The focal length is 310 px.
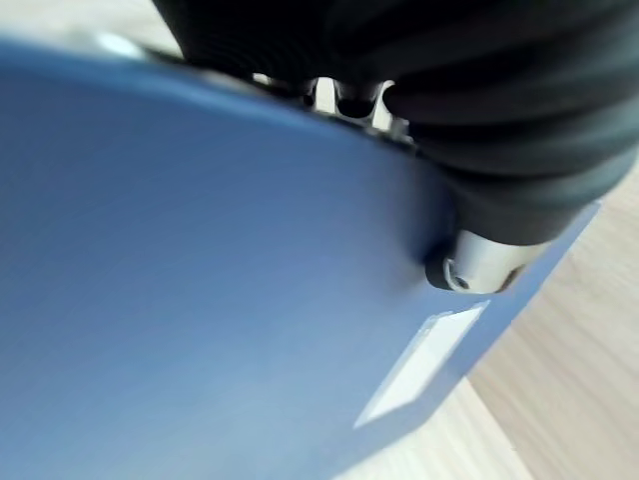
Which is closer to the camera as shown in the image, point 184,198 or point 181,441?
point 184,198

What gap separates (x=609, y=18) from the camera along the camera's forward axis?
0.039m

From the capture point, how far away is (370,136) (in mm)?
67

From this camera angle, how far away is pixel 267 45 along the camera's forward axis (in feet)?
0.220

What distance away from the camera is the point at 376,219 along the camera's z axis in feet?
0.267

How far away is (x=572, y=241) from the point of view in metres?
0.157

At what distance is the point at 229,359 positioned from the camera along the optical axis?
8.5 cm

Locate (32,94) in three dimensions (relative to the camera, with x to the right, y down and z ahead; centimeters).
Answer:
(-3.6, -2.0, 3.8)

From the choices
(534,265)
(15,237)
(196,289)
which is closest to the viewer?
(15,237)

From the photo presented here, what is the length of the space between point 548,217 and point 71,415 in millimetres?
114

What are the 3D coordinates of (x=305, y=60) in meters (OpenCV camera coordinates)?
(-0.004, -0.043, 0.069)

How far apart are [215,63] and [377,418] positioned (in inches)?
6.85

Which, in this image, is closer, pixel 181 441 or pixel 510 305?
pixel 181 441

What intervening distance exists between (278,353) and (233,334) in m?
0.019

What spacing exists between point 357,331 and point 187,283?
64 mm

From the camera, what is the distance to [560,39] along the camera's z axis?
1.63 inches

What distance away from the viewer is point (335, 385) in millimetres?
125

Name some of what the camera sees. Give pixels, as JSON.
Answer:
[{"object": "blue folder", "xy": [201, 301]}]
